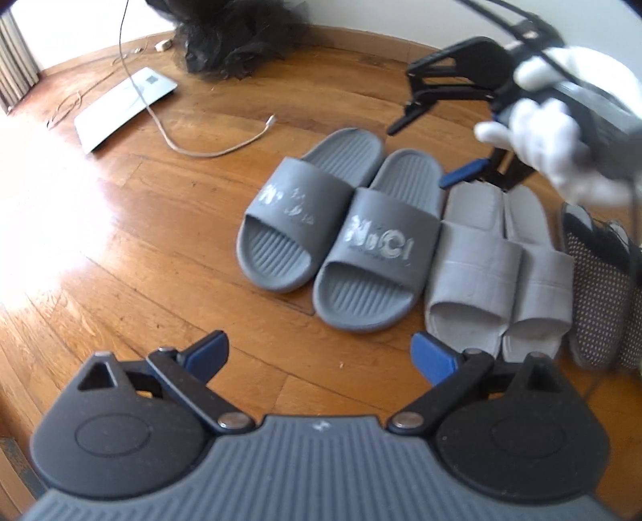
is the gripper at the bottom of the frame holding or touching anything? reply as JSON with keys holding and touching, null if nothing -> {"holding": null, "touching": null}
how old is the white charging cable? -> Can't tell its age from a photo.
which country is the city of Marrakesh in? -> Morocco
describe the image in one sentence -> A gripper's view of a row of slippers on a shiny wooden floor, with a white cable and a flat pale device behind them and a white-gloved hand with another black gripper at the upper right.
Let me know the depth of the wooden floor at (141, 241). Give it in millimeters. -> approx. 320 millimetres
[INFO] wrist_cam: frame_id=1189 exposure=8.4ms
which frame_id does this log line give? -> 1189
